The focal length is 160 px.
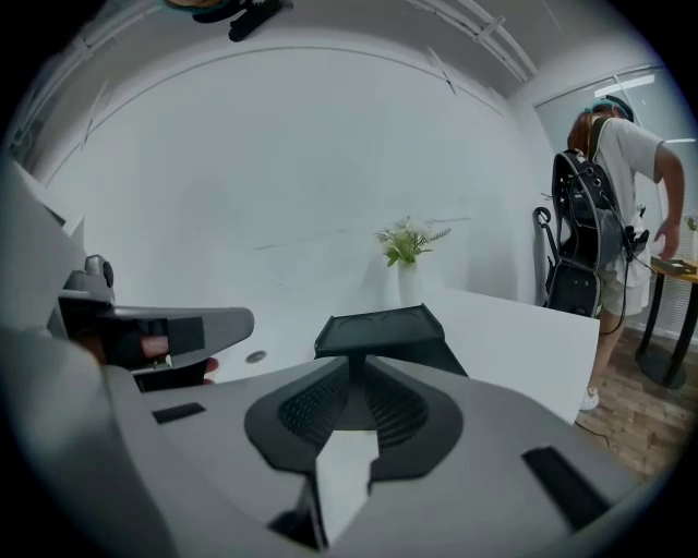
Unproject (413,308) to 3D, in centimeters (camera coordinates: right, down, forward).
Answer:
(15.0, 7.6, 37.7)

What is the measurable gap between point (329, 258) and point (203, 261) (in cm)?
40.6

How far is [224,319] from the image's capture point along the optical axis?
0.092m

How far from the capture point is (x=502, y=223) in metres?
0.813

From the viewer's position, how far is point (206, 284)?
0.419 meters

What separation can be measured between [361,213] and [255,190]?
1.151 ft

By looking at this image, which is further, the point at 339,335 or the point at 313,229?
the point at 313,229

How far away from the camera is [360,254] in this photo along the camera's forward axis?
1.824 ft

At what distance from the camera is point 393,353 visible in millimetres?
268

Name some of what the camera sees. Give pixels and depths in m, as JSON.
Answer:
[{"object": "plant", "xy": [407, 266], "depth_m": 0.449}, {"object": "box", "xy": [383, 325], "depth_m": 0.337}]

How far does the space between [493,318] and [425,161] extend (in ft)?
2.183

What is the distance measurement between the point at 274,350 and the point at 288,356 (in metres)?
0.065

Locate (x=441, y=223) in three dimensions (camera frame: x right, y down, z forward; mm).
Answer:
(391, -232, 650)

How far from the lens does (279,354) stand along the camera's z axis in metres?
0.395

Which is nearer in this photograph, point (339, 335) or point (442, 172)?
point (339, 335)

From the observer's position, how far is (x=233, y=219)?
427 millimetres

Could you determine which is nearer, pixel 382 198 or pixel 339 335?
pixel 339 335

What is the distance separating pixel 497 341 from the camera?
0.913ft
